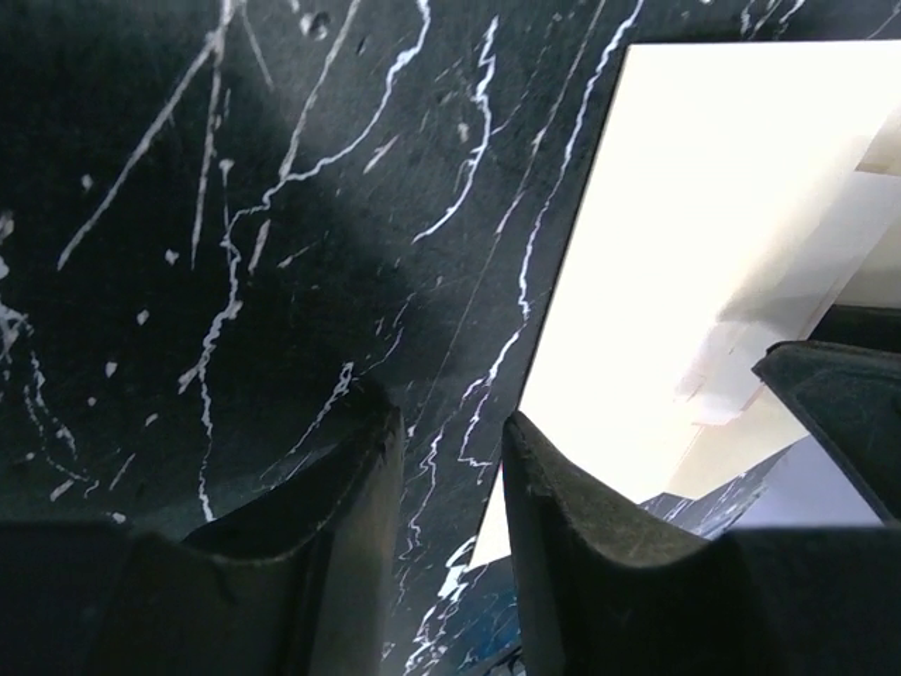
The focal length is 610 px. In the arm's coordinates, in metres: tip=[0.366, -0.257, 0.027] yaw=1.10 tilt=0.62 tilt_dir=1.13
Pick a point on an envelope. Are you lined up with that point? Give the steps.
Envelope: pixel (791, 154)
Going straight down, the gripper lands at: (429, 391)
Gap right in the picture ≈ 0.113 m
Gap up in the picture ≈ 0.033 m
Picture right, in the arm's axes = (cos(yaw), sin(yaw)) = (cos(1.10), sin(1.10)) = (0.454, 0.891)
Picture up, in the arm's axes = (-sin(yaw), cos(yaw)) = (-0.891, 0.454)
Move = gap right × picture right + gap up × picture up = 0.113 × (0.454, 0.891) + 0.033 × (-0.891, 0.454) = (0.022, 0.116) m
Goal = tip + move = (0.366, -0.257) + (0.022, 0.116) = (0.388, -0.141) m
Length of the move = √(0.022² + 0.116²) = 0.118 m
Lined up (within 0.02 m)? 0.118 ≥ 0.02, so no
